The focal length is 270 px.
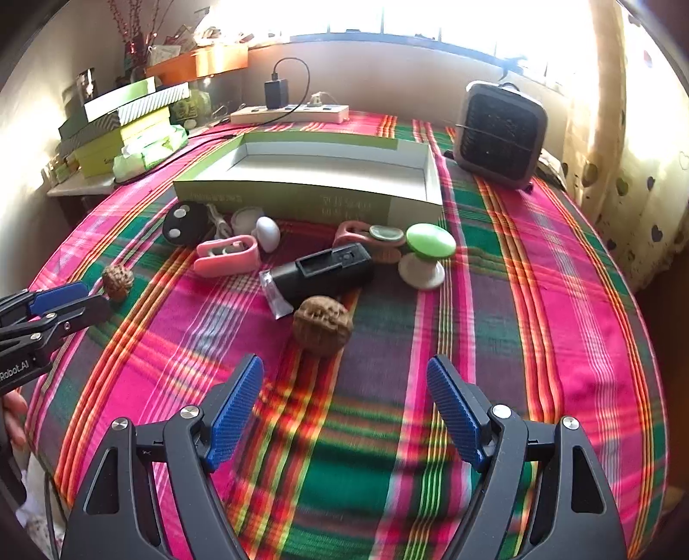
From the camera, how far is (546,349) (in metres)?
0.136

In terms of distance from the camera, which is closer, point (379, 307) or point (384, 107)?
point (379, 307)

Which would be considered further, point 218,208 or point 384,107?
point 384,107

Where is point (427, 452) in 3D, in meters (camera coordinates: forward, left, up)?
(0.102, -0.040, -0.076)

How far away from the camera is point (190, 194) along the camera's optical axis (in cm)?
20.7

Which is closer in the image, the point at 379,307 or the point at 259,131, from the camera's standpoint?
the point at 379,307

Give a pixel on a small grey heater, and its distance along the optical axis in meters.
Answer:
(500, 134), 0.241 meters

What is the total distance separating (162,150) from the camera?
0.328 metres

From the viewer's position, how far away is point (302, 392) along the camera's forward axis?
0.405ft

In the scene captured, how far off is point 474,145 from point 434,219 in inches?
7.39

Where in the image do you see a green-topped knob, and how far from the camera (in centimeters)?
[430,243], 15.3 centimeters

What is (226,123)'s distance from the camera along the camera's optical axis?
49.5cm

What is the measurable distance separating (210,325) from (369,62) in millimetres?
678

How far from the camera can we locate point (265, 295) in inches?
6.41

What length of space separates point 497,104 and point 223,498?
16.52 inches

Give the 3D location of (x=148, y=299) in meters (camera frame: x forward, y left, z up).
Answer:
(0.157, 0.142, -0.008)

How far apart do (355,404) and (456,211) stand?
203 mm

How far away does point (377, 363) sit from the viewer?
0.442 feet

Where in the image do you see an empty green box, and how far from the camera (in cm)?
[301, 200], 19.4 cm

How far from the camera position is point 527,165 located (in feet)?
0.799

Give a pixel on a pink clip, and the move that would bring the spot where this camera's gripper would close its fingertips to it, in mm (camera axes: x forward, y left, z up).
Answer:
[226,256], offset (32, 77, 58)
